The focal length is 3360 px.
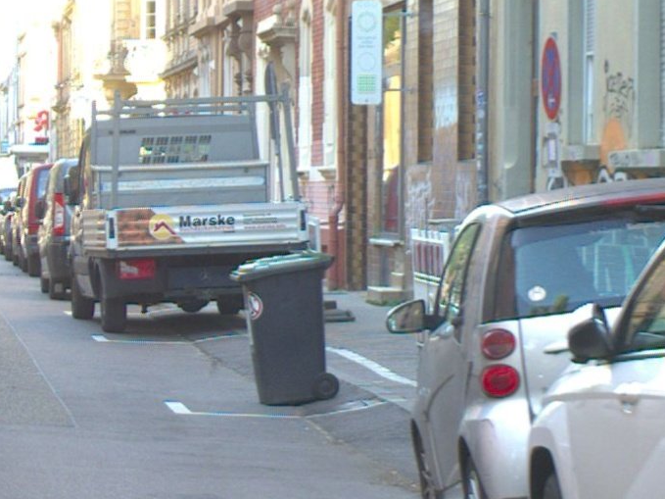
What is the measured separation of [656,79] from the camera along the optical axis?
89.7ft

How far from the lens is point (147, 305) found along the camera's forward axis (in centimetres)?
3519

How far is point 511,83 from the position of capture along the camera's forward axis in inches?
1328

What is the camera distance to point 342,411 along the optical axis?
2327cm

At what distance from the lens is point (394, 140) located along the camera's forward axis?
45254 mm

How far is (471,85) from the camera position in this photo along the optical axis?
37.2 metres

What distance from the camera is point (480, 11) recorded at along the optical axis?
36.9 metres

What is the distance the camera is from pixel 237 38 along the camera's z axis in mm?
65381

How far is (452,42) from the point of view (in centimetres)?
3879
